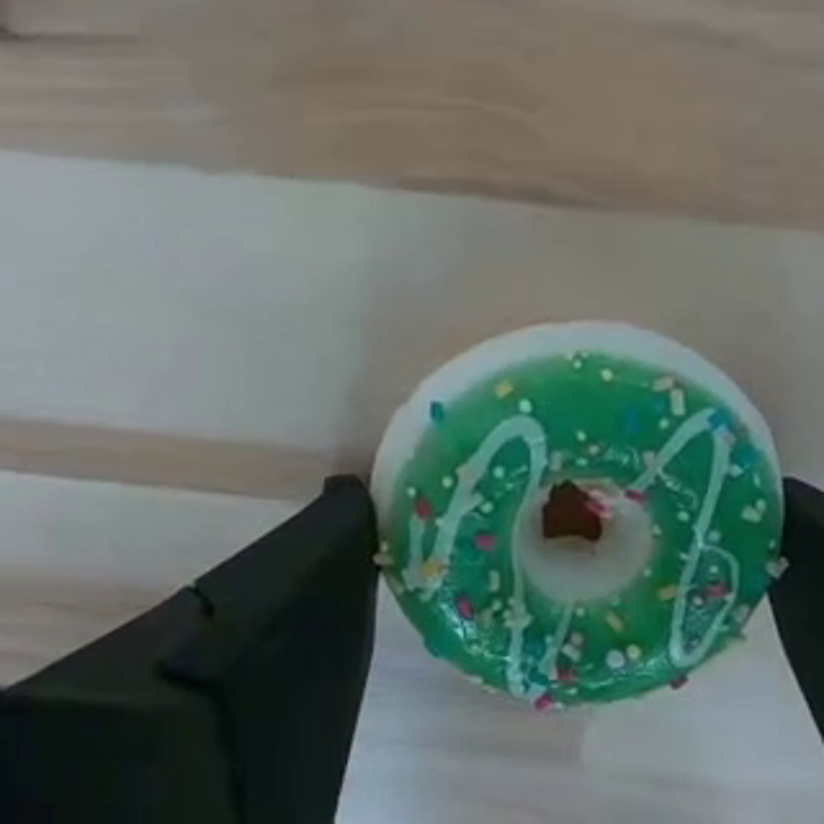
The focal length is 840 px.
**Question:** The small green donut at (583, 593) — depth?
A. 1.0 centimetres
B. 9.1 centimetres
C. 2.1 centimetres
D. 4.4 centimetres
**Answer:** B. 9.1 centimetres

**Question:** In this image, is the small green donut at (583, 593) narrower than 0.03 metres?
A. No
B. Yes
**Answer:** A. No

